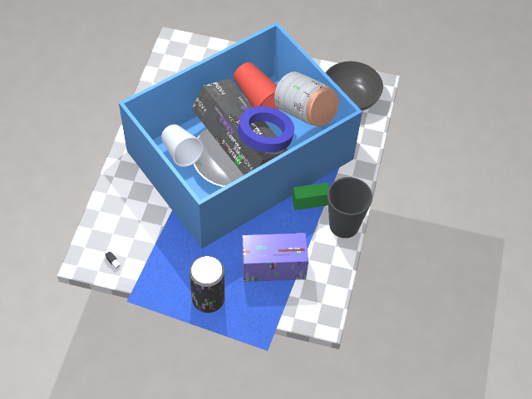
What is the Euclidean distance between the cup located at (348, 202) and the block located at (310, 196)?
Roughly 8 cm.
How far off is the block located at (310, 196) from whoever took this picture?
That's 193 cm.
Determine whether the point at (230, 342) or the box located at (274, 257) is closer to the camera.
The box located at (274, 257), it seems.
